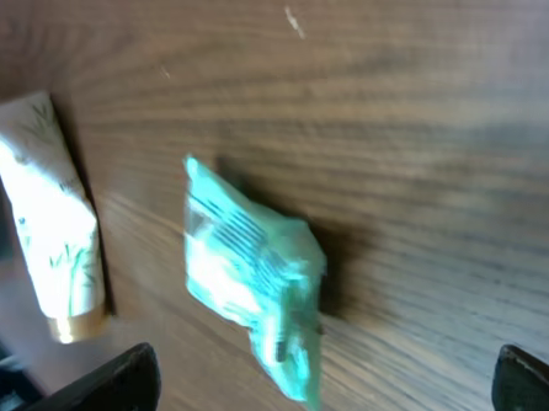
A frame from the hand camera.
Question: Camera's view: is leftward or rightward the way to push the teal packet seen at 255,257 so it ends up touching the white printed tube?
Answer: leftward

Question: After a pan to centre the white printed tube that goes twice as far as needed, on which side of centre does the white printed tube end up, left or right?
Answer: right

